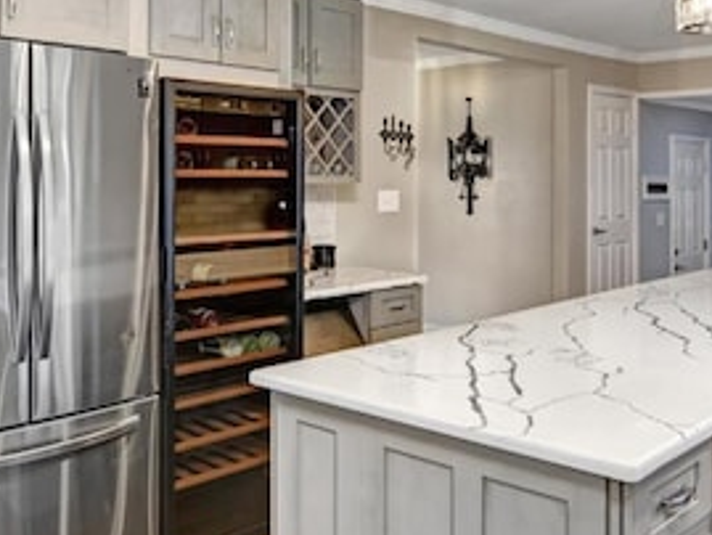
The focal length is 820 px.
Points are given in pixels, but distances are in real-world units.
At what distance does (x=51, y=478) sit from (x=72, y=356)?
0.37m

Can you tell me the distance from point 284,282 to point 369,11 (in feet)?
6.56

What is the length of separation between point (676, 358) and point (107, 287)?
1752 millimetres

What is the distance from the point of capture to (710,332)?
8.80ft

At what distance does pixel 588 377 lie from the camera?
212cm

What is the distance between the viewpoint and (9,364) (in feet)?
8.19

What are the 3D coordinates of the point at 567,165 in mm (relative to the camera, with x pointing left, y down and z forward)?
(-1645, -808, 6361)

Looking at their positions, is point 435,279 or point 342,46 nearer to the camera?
point 342,46

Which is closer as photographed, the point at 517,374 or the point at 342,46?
the point at 517,374

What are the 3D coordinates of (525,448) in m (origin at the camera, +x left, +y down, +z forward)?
(-0.32, 0.34, 1.63)

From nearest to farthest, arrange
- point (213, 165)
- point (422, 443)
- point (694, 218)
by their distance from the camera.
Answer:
1. point (422, 443)
2. point (213, 165)
3. point (694, 218)

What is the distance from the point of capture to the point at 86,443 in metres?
2.70

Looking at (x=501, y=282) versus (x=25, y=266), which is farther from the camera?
(x=501, y=282)

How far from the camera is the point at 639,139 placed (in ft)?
23.5

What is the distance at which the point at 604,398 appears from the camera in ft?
6.31

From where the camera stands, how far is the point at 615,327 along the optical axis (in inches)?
109

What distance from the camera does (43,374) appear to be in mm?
2579

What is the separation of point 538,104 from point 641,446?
207 inches

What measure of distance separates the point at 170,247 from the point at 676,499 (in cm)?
184

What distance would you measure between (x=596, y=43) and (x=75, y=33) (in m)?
4.85

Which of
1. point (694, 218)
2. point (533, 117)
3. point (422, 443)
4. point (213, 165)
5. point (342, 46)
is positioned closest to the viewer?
point (422, 443)

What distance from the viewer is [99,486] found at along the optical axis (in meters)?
2.77

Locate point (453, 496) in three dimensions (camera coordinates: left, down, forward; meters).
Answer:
(-0.21, 0.48, 1.83)
